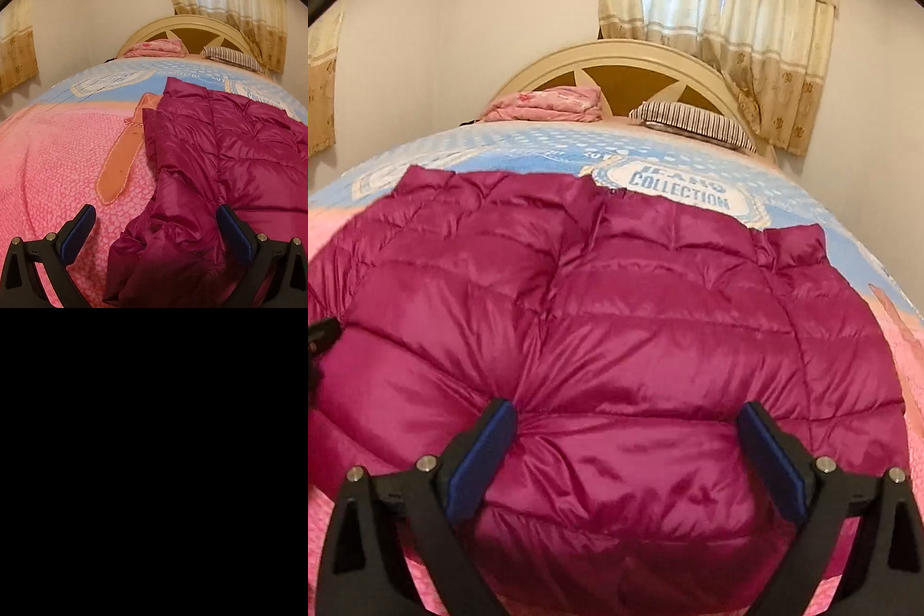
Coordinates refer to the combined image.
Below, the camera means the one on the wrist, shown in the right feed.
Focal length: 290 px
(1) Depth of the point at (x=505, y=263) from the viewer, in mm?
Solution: About 146 millimetres from the camera.
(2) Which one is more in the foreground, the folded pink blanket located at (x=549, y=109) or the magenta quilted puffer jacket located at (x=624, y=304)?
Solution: Should be the magenta quilted puffer jacket.
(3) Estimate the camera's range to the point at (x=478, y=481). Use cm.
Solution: Approximately 6.9 centimetres.
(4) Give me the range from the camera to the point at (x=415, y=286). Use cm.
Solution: 12.8 centimetres, roughly.
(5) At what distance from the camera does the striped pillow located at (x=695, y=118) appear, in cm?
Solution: Maybe 116.7 centimetres.
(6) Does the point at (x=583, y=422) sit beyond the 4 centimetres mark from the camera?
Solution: Yes
